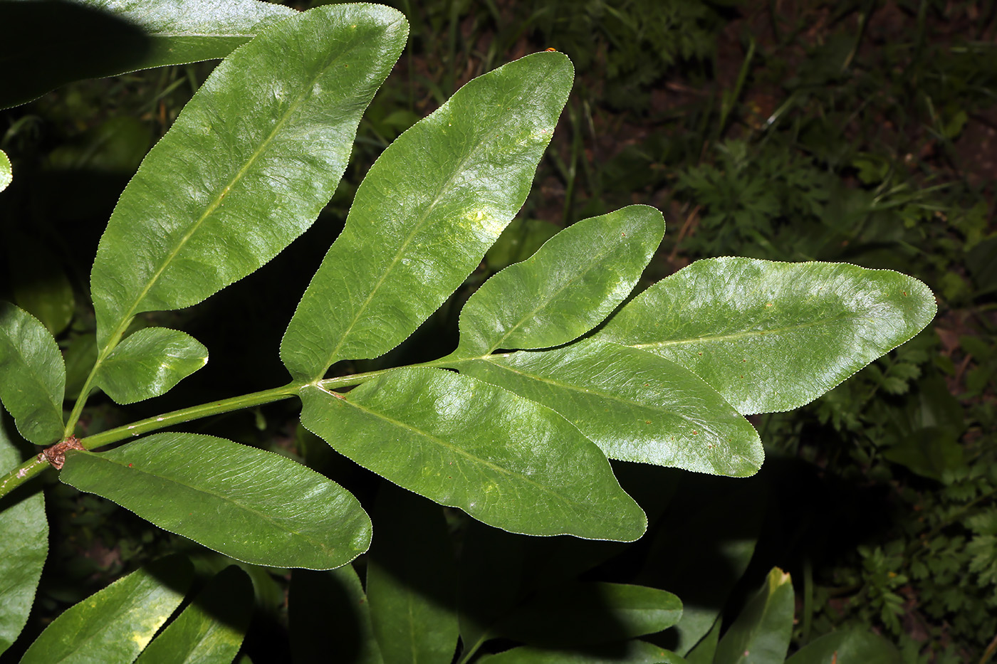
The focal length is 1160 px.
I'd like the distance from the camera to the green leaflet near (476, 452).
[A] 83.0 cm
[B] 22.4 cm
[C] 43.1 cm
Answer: B
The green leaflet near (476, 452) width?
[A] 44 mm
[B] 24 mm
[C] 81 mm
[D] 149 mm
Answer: B
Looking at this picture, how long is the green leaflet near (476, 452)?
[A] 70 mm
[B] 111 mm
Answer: A
